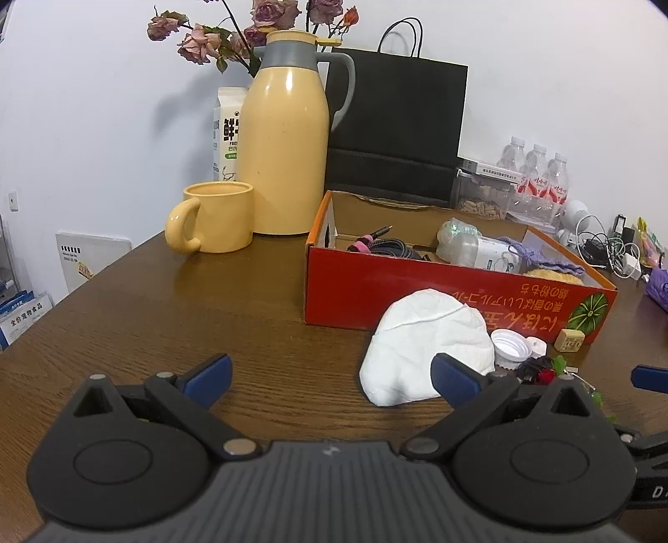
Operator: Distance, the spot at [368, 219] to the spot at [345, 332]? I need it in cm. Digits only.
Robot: 23.1
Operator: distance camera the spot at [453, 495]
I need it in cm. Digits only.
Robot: 4.3
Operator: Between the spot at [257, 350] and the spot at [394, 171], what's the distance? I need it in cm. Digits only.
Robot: 43.0
